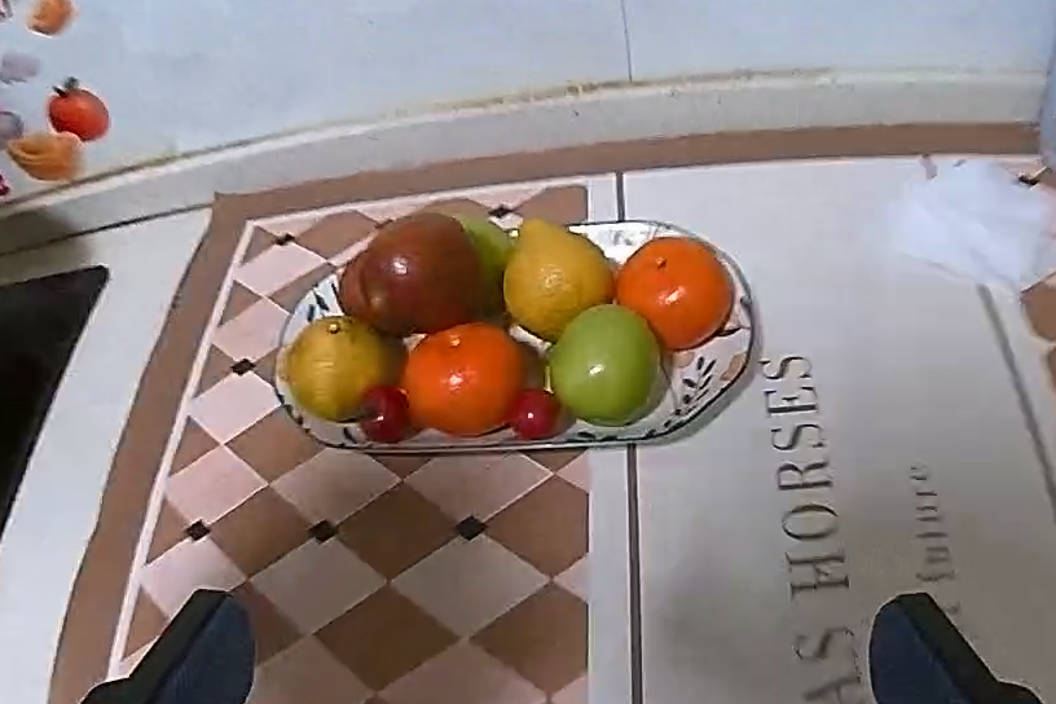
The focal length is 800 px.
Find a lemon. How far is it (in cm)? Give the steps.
Position in the image: (561, 276)
Endpoints: (534, 333), (578, 234)
Size in pixels = √((578 - 534)² + (333 - 234)²) = 108 px
Physical size ≈ 5.9 cm
Distance from the camera = focal length × physical size / size in pixels = 800 × 5.9 / 108 = 43.7 cm
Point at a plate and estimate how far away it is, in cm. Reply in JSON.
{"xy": [704, 375], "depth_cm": 43.1}
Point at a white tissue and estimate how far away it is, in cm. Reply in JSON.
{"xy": [977, 223], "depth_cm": 47.0}
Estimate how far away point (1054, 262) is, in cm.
45.0
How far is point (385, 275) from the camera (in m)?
0.400
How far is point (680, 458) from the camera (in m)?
0.418
